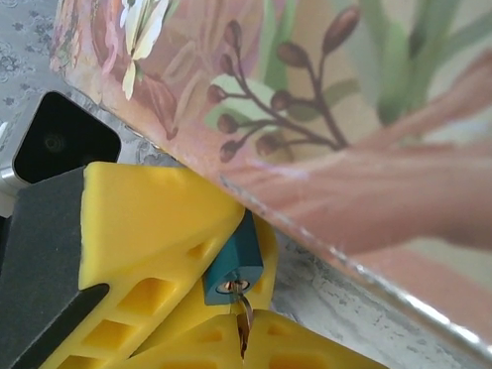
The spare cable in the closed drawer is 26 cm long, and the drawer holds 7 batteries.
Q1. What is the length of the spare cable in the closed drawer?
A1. The spare cable is 26 cm long.

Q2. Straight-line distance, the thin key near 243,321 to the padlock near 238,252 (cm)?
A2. ~1.5 cm

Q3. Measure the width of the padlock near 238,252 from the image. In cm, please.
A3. About 1.2 cm, judging by the image.

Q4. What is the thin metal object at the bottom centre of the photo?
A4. It is a key.

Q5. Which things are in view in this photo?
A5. Padlock, key, yellow gripper fingers, floral-patterned object, dark device

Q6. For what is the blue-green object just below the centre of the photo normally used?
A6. Locking things securely

